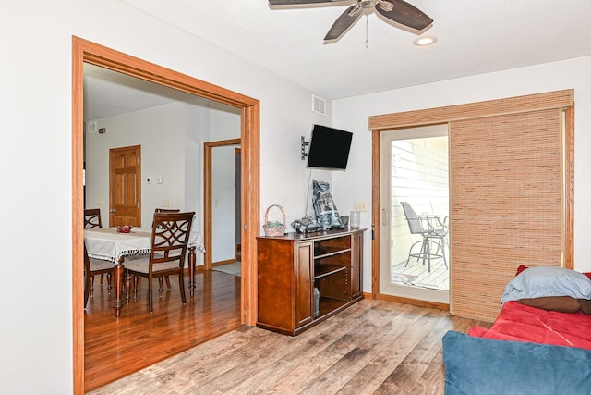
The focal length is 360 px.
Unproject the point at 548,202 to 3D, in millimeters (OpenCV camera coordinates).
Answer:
(2383, 43, 3391)

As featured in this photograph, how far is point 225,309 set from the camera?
395 centimetres

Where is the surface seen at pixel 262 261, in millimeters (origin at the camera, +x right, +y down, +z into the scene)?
(-311, 605, 3424)

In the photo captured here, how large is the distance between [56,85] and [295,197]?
98.6 inches

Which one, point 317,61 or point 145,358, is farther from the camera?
point 317,61

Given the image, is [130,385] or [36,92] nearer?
[36,92]

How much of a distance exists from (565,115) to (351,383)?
309cm

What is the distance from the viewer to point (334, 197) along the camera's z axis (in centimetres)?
476

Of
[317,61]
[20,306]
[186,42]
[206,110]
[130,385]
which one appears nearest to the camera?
[20,306]

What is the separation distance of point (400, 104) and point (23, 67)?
3.58 meters

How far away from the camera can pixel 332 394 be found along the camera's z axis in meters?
2.27

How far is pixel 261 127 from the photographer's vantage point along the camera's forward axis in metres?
3.57

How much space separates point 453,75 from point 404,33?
126 cm

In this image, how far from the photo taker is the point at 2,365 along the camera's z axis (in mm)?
1822

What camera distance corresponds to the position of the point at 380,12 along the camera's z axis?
6.83 feet

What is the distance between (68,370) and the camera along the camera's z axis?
208 cm

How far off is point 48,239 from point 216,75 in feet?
5.89

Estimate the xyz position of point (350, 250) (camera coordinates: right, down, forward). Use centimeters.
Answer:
(63, 60, 414)

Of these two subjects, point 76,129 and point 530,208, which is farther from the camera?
point 530,208

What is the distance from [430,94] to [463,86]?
1.10ft

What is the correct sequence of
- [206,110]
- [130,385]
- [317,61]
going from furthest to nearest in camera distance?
[206,110] → [317,61] → [130,385]

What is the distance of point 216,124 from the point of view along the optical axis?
593 cm

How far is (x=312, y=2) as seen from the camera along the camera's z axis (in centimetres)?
194
